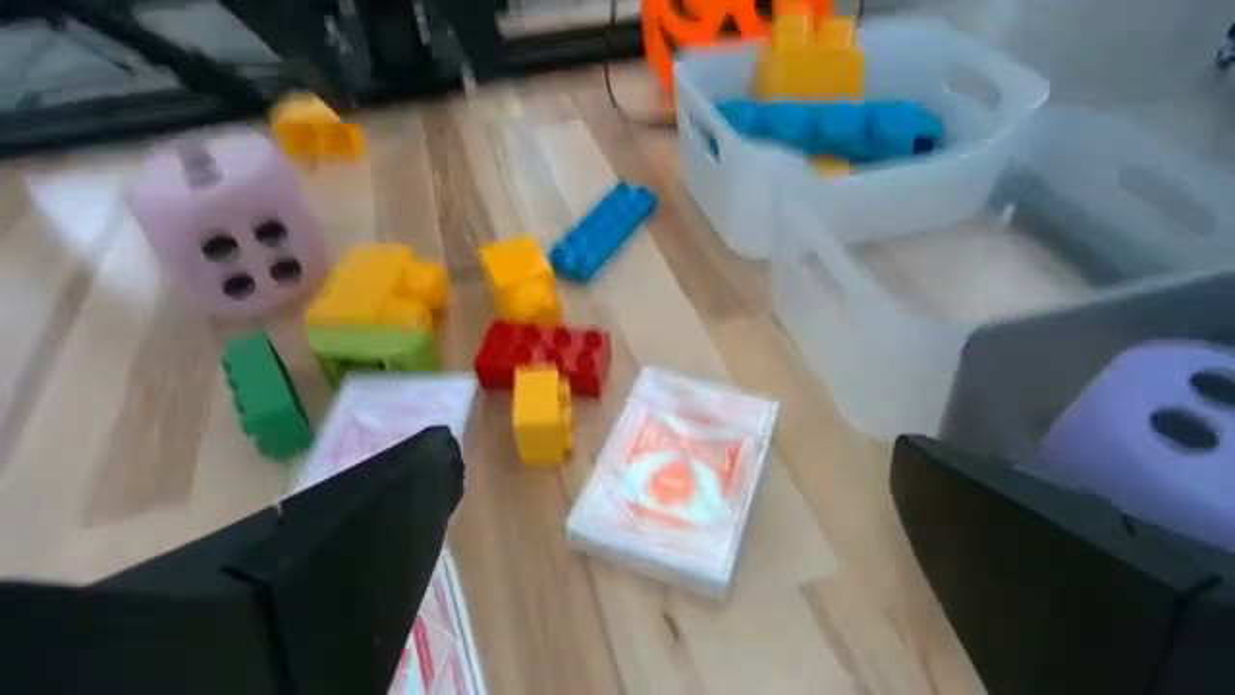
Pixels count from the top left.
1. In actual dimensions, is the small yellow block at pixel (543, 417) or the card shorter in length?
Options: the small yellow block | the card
the small yellow block
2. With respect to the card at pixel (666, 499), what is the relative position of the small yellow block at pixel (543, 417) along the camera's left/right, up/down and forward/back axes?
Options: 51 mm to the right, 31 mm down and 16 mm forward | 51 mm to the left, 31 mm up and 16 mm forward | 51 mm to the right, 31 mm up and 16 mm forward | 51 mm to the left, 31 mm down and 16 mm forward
51 mm to the left, 31 mm up and 16 mm forward
